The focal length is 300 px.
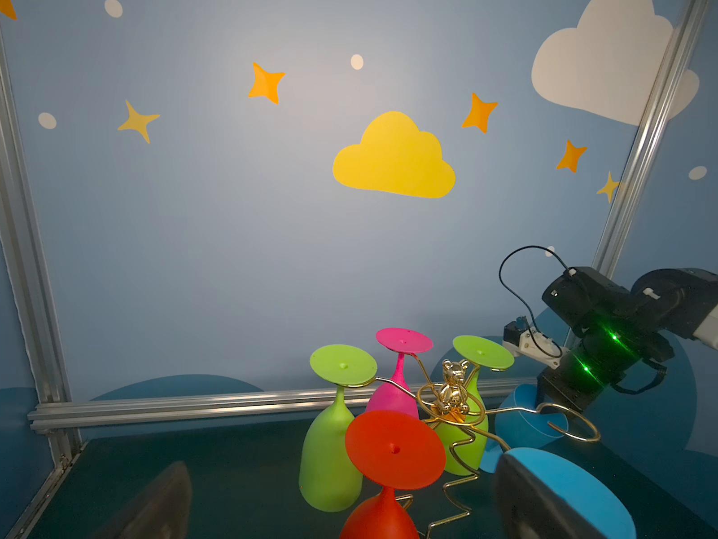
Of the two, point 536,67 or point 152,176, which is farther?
point 536,67

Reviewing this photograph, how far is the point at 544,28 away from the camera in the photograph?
626 millimetres

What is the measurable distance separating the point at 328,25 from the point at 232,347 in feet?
1.83

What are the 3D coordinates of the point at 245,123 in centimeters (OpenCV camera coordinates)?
(-19.0, -22.1, 51.2)

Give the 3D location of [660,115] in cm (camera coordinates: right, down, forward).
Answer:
(64.4, -30.4, 73.5)

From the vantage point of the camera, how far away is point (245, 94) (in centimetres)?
50.2

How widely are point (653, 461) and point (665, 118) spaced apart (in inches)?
27.48

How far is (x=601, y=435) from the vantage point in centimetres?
78.2

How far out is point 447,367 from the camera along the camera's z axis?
29.8cm

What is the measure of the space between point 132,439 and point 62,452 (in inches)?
4.91

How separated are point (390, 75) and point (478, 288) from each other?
458 mm

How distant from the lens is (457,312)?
73.4 cm

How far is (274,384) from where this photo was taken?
643 millimetres

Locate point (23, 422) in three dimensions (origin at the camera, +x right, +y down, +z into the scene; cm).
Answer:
(-56.8, 23.8, 45.3)

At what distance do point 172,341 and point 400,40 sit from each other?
0.65 m

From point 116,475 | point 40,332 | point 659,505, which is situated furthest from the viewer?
point 659,505

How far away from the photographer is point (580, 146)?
2.354ft

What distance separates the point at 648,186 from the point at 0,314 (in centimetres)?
126.6

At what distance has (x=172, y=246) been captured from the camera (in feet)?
1.72

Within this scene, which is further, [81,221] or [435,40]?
[435,40]

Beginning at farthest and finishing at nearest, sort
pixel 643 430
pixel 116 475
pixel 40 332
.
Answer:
pixel 643 430
pixel 40 332
pixel 116 475

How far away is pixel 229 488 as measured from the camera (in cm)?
46.4

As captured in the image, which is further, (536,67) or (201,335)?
(536,67)
